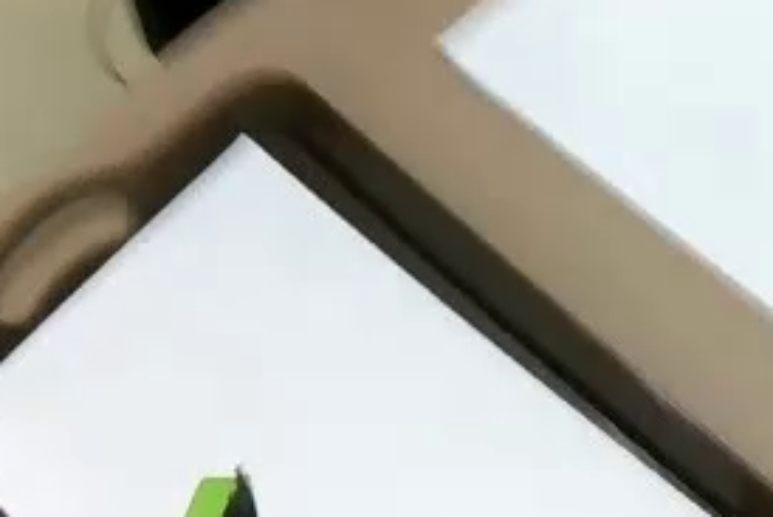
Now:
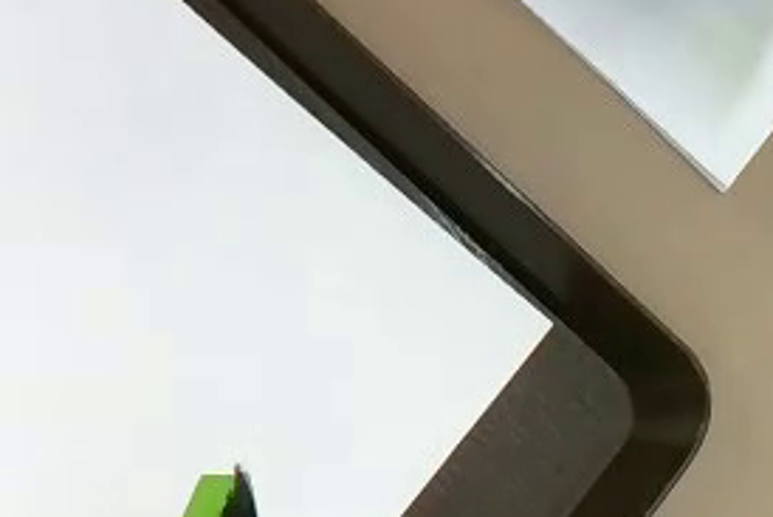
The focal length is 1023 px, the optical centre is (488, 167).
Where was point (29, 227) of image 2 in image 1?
[260, 458]
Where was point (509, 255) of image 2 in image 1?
[680, 470]
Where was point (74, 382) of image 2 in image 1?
out of view
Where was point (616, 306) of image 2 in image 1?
out of view
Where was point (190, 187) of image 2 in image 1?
[400, 422]
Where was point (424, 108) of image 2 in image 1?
[602, 345]
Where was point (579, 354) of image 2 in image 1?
out of view
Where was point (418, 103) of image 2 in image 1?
[597, 340]
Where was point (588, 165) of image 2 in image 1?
[750, 384]
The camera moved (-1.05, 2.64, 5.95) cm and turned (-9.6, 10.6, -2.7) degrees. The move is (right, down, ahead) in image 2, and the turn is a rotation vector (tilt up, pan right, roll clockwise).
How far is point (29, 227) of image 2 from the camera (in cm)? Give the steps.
Match in image 1: (260, 458)
Lens distortion: too large to triangulate
Depth by eye ≈ 35.0 cm
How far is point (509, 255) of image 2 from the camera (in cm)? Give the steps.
Match in image 1: (680, 470)
Lens distortion: too large to triangulate
Depth by eye ≈ 40.5 cm
